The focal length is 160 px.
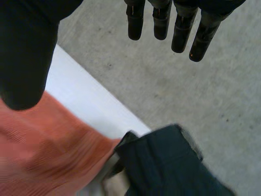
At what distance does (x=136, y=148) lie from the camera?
18.7 cm

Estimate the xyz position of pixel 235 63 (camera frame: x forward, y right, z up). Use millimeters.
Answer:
(504, 337, 105)

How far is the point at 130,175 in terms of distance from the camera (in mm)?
193

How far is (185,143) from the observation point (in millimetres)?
184

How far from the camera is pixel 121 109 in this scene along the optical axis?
56.0 centimetres

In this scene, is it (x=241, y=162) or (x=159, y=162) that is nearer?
(x=159, y=162)

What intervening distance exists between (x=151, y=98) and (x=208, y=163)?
313mm

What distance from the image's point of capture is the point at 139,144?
18.6cm

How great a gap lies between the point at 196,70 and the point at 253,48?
173 mm

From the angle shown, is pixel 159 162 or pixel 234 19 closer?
pixel 159 162

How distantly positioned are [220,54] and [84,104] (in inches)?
17.52

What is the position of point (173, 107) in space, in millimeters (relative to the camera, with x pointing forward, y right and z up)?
(570, 157, -40)

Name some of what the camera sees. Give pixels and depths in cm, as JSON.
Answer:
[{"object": "dark folded garment", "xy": [167, 163], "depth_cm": 17.2}]

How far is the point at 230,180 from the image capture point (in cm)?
57.0

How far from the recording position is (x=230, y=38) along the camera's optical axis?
0.495 m

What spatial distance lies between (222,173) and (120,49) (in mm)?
579

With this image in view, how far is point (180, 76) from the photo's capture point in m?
0.547
